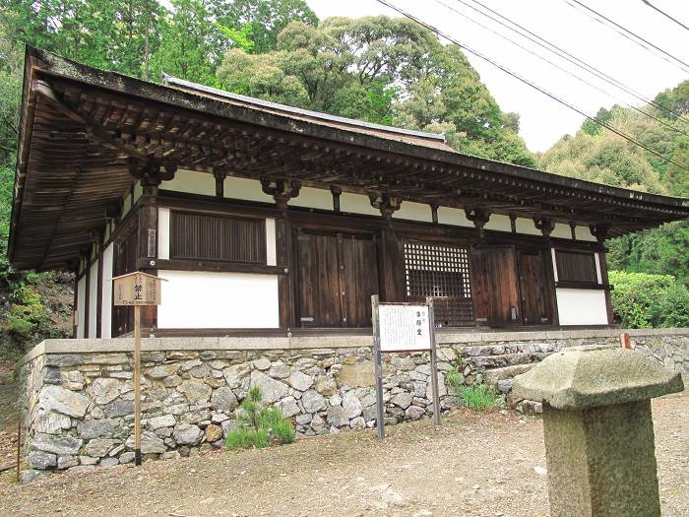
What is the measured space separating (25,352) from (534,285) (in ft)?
48.1

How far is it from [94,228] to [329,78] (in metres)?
21.9

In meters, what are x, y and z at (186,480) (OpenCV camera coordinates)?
(-1.54, 2.15, 5.38)

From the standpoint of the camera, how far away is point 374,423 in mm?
7664

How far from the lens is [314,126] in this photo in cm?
713

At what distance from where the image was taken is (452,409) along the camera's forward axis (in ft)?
27.0

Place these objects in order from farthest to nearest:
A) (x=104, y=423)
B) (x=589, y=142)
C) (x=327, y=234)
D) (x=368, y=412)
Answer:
(x=589, y=142)
(x=327, y=234)
(x=368, y=412)
(x=104, y=423)

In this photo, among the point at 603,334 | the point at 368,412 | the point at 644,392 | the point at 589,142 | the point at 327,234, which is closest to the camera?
the point at 644,392

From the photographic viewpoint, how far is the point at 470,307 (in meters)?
10.3

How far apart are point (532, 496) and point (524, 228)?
26.0 ft

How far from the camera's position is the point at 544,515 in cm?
395

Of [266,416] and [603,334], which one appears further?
[603,334]

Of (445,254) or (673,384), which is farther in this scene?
(445,254)

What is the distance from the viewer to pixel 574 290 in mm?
12016

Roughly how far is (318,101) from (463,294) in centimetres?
2262

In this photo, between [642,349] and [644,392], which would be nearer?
[644,392]

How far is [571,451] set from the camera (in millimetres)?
2646

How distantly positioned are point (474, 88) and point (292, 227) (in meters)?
28.3

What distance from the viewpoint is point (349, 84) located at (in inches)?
1237

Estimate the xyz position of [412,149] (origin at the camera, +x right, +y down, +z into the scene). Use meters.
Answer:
(0.99, -1.59, 8.05)

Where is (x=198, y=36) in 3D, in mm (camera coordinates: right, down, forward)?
(-7677, -11631, 29094)

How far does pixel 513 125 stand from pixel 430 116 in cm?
1679

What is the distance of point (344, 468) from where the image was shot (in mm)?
5520
